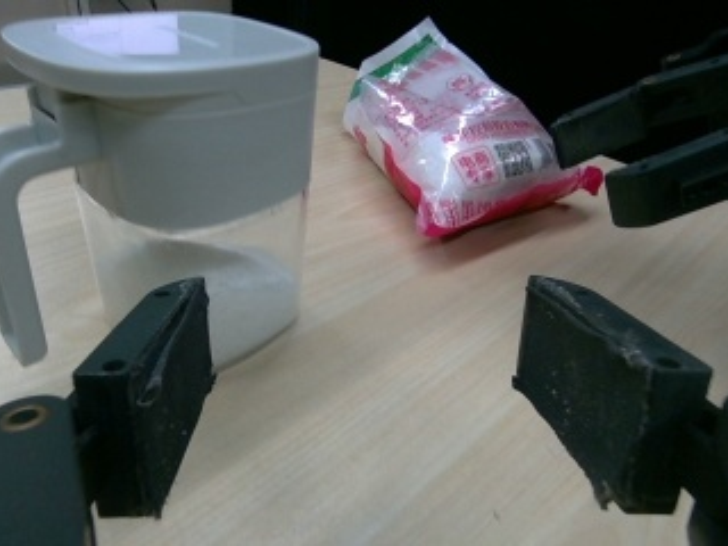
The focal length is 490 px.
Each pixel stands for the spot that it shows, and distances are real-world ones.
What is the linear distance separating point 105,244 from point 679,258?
1.030 ft

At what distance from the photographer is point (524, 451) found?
18.1 centimetres

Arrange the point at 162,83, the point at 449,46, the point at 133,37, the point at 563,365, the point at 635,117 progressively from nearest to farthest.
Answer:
the point at 563,365 → the point at 162,83 → the point at 133,37 → the point at 635,117 → the point at 449,46

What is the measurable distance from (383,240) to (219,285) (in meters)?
0.14

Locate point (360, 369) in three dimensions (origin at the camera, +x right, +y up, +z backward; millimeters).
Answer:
(-2, -39, -202)

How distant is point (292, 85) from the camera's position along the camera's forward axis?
145mm

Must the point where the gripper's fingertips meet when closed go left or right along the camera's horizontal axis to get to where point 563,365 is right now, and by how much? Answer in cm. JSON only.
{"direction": "right", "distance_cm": 3.2}

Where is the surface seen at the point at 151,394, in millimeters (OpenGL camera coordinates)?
(-30, -17, -67)

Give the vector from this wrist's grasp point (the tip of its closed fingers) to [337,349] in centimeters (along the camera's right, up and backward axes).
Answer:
(-1.3, -2.6, -9.7)

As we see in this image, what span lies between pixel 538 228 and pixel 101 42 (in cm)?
26.4

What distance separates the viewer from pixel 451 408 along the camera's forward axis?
7.58 inches

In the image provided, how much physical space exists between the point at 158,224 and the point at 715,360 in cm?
24.7

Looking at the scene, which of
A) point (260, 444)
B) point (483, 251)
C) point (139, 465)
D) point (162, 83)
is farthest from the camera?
point (483, 251)

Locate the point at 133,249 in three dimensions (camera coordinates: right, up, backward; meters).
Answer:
(-0.075, 0.008, -0.153)

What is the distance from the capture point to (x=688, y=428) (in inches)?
2.65

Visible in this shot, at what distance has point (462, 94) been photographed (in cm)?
36.6

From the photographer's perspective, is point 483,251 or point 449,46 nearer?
point 483,251

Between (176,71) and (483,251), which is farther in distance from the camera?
(483,251)

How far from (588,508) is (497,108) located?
24.6cm

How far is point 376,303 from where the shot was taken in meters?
0.24

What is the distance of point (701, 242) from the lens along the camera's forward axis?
13.03 inches

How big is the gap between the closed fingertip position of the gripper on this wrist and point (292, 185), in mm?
68

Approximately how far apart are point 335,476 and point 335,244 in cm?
14.3

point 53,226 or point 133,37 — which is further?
point 53,226

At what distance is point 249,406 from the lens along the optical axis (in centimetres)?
17.8

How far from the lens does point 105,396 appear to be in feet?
0.20

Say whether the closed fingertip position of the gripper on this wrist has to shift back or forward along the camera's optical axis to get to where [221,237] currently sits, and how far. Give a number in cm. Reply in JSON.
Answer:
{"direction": "forward", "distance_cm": 4.2}
